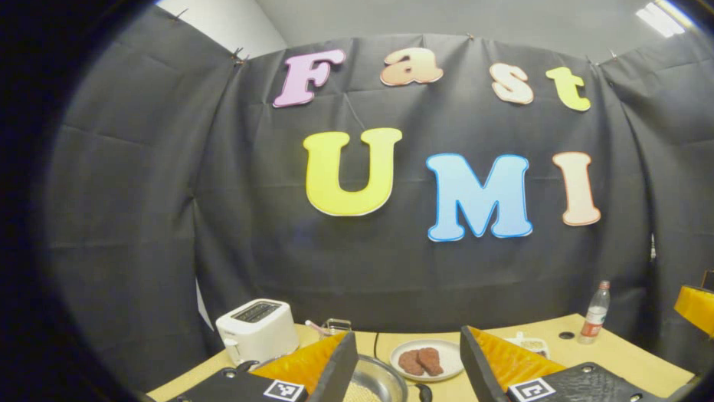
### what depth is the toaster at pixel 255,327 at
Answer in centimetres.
48.3 centimetres

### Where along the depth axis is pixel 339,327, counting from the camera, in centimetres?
66.3 centimetres

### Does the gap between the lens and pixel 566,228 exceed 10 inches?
yes

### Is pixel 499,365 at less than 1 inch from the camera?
no

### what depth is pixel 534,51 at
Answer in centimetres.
71.5 centimetres

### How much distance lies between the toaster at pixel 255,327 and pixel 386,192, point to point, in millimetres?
611 millimetres

